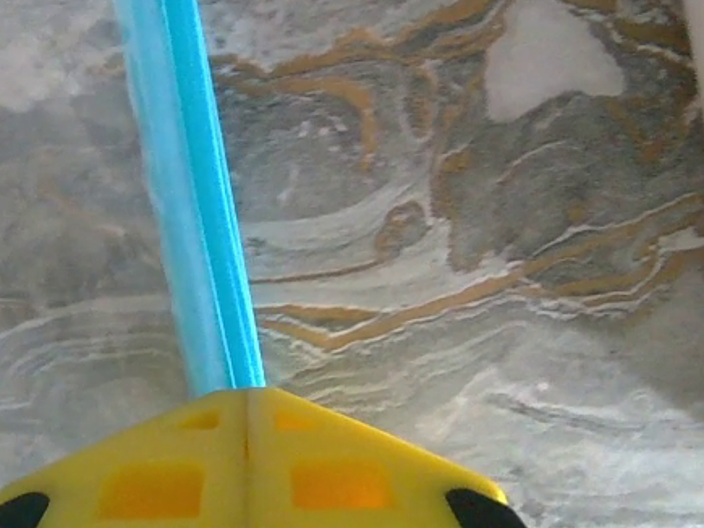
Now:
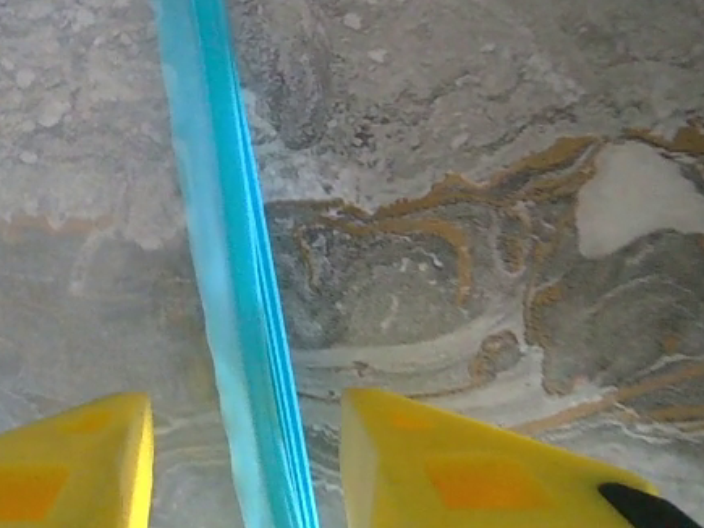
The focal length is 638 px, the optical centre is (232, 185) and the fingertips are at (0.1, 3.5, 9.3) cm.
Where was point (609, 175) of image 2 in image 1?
[518, 33]
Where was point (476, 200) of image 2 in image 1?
[381, 57]
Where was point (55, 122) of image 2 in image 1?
out of view
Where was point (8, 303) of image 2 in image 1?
out of view
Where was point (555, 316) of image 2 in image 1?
[463, 185]
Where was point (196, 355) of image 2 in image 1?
[73, 235]
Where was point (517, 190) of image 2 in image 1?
[424, 47]
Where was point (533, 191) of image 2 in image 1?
[441, 49]
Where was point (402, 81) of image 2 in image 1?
out of view
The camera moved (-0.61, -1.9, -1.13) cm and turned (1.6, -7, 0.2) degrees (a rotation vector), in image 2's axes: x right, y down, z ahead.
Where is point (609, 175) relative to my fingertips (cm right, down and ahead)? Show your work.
Same point in image 1: (518, 33)
Lens distortion: small
Without the rotation = (518, 33) rotated by (-1.6, 7, -0.2) degrees = (615, 41)
Shift in y = 41 − 175 = -134 px
Pixels from centre = 41 − 185 = -144 px
Depth = (focal length × move down − pixels from centre × move ahead) / shift = (638 × (-1.9) − (-144) × (-1.13)) / (-134) = (-1212.2 − 162.72) / (-134) = -1374.92 / (-134) = 10.3 cm
Right of the camera = (x − centre x) × depth / focal length = (609 − 232) × 10.3 / 638 = 6.1 cm
Down from the camera = (y − centre y) × depth / focal length = (175 − 185) × 10.3 / 638 = -0.2 cm
From the fingertips = (right, down, depth) − fingertips = (6.1, -0.2, 10.3) − (0.1, 3.5, 9.3) = (6.0, -3.7, 1.0) cm
Would the fingertips close on that exact spot? no
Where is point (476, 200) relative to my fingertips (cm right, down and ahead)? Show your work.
Same point in image 1: (381, 57)
Lens distortion: small
Without the rotation = (381, 57) rotated by (-1.6, 7, -0.2) degrees = (465, 70)
Shift in y = 70 − 200 = -130 px
Pixels from centre = 70 − 185 = -115 px
Depth = (focal length × move down − pixels from centre × move ahead) / shift = (638 × (-1.9) − (-115) × (-1.13)) / (-130) = (-1212.2 − 129.95) / (-130) = -1342.15 / (-130) = 10.3 cm
Right of the camera = (x − centre x) × depth / focal length = (476 − 232) × 10.3 / 638 = 3.9 cm
Down from the camera = (y − centre y) × depth / focal length = (200 − 185) × 10.3 / 638 = 0.2 cm
From the fingertips = (right, down, depth) − fingertips = (3.9, 0.2, 10.3) − (0.1, 3.5, 9.3) = (3.8, -3.3, 1.0) cm
Would the fingertips close on that exact spot? no
